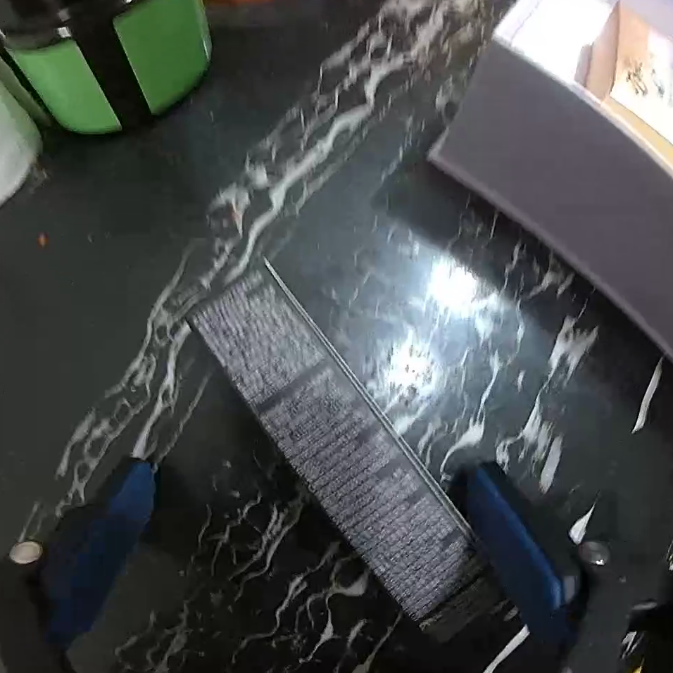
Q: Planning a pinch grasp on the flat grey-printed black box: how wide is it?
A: 0.026 metres
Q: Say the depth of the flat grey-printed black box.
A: 0.111 metres
